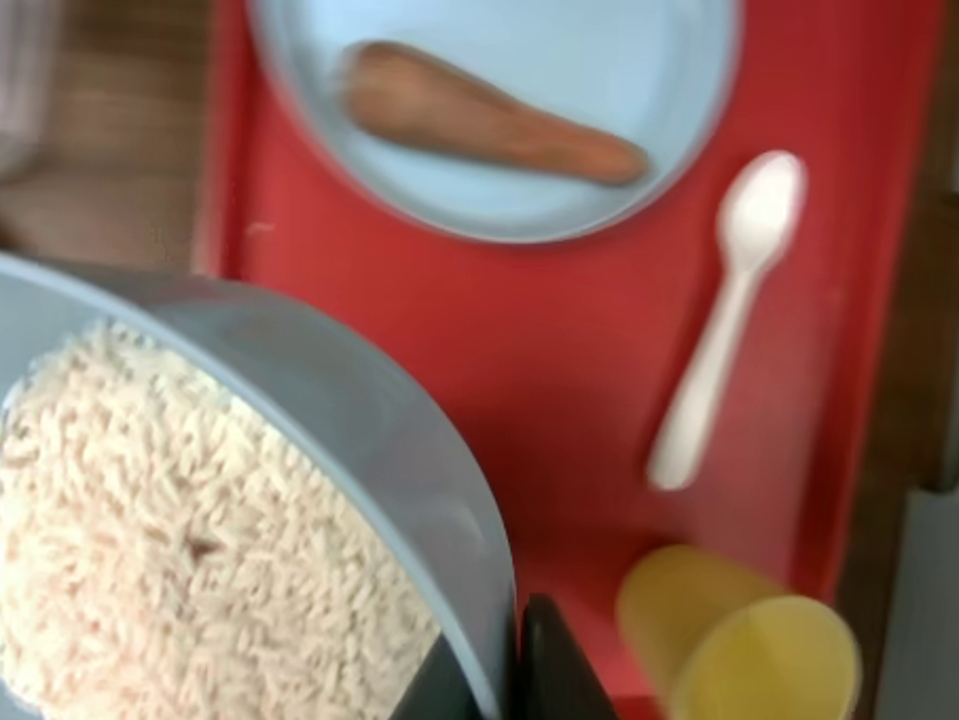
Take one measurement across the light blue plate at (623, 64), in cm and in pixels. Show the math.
True size ≈ 16.5 cm
Edge pixels: (305, 121), (714, 121)
Apparent size = 714 − 305 = 409 px
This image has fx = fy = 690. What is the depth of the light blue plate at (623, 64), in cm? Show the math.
Distance = focal length × true size ÷ apparent size = 690 × 16.5 ÷ 409 = 27.8 cm
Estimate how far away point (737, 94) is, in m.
0.306
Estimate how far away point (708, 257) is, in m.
0.314
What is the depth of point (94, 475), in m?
0.134
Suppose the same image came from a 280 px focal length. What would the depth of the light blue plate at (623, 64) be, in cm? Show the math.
Distance = focal length × true size ÷ apparent size = 280 × 16.5 ÷ 409 = 11.3 cm
